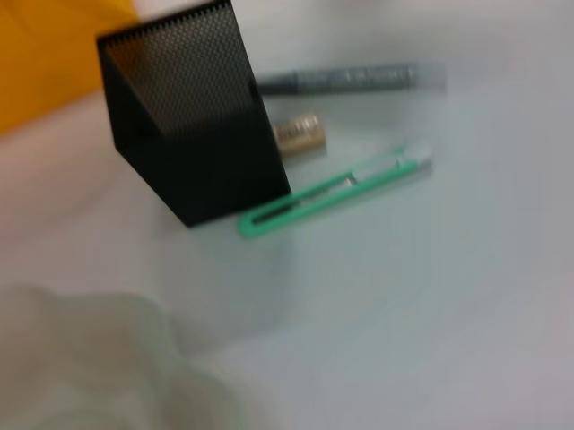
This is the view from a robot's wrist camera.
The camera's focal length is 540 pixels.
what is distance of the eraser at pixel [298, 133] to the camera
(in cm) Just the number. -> 36.4
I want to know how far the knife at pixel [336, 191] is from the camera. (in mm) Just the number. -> 354
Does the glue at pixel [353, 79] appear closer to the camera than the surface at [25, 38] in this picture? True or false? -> false
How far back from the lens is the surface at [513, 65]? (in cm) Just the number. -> 36.9
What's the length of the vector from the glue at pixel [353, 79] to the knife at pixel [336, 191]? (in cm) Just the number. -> 8.6
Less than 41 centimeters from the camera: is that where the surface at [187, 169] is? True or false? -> true
